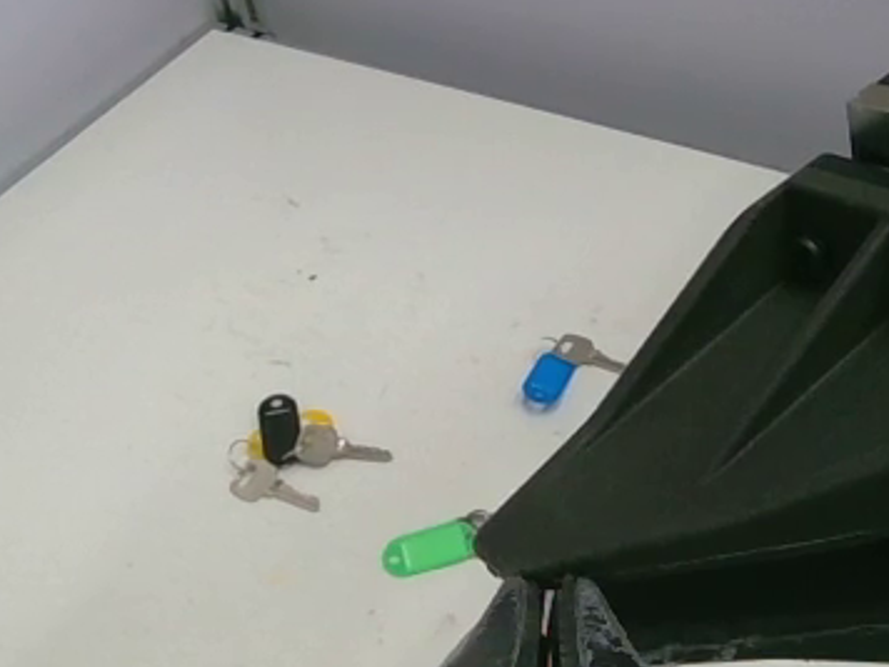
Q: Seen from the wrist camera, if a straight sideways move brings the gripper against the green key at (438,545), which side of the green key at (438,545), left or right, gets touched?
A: right
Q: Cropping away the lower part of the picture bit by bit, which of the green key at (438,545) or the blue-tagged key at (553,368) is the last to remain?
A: the blue-tagged key
